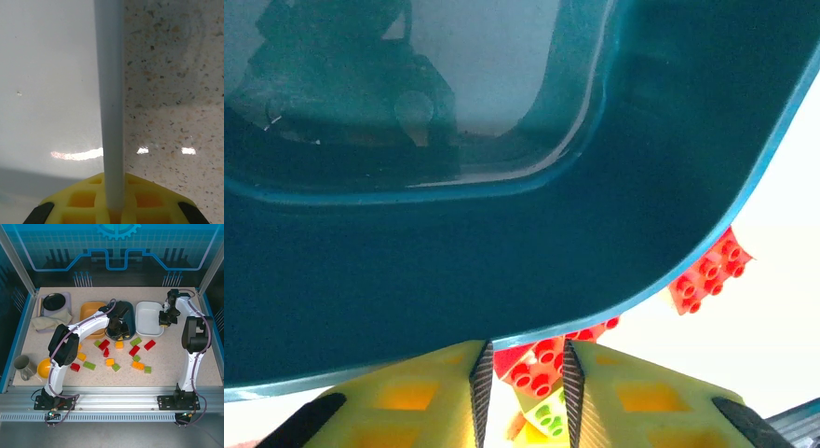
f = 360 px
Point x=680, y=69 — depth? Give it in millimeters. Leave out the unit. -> 105
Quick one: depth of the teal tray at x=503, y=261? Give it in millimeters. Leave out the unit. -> 116
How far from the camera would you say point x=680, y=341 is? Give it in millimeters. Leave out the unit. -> 254
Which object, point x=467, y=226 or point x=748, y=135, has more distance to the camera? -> point x=467, y=226
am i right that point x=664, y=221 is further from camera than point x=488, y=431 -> No
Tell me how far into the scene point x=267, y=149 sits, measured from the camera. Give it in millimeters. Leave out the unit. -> 105
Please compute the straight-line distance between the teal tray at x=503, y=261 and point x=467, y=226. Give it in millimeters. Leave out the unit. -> 19
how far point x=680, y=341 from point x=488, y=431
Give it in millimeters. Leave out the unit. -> 144
